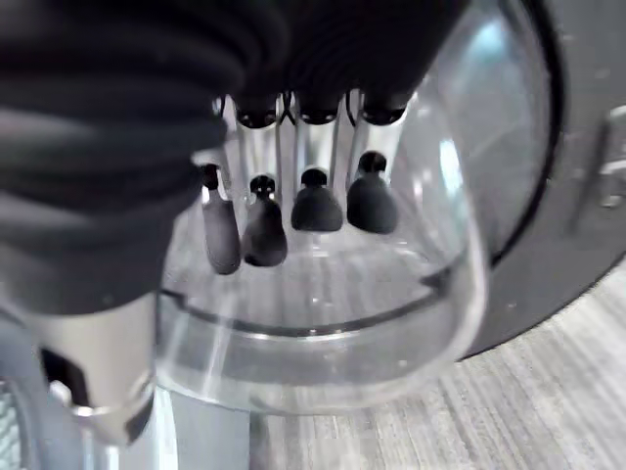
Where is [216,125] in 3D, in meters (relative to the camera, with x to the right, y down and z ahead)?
(-0.020, -0.028, 0.069)

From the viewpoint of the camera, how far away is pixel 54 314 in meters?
0.067

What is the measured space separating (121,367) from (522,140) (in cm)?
30.8

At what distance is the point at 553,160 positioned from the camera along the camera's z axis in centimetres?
24.4

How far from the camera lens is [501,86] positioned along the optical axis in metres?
0.240

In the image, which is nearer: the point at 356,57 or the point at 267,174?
the point at 356,57

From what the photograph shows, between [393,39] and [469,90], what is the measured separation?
8.81 inches

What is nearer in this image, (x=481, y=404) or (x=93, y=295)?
(x=93, y=295)

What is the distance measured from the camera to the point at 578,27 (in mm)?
185

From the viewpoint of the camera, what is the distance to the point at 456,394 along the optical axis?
17.43 inches

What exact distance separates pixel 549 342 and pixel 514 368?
2.59 inches

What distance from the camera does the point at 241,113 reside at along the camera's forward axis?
0.381ft

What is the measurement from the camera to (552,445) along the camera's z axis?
371 mm

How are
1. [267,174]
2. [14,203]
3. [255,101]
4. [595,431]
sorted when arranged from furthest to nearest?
[595,431] → [267,174] → [255,101] → [14,203]

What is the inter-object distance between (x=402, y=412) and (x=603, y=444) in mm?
229

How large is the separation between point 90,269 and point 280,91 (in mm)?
67

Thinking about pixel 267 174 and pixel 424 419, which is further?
pixel 424 419

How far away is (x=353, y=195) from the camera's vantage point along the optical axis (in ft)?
0.439

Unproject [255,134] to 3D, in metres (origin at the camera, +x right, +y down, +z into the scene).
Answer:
(-0.020, -0.048, 0.124)

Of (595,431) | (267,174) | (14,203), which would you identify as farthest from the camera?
(595,431)

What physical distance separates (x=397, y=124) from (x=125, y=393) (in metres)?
0.128

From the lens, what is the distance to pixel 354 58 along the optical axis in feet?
0.253

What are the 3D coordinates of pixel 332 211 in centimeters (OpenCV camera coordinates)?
(1.2, -1.9, 14.0)
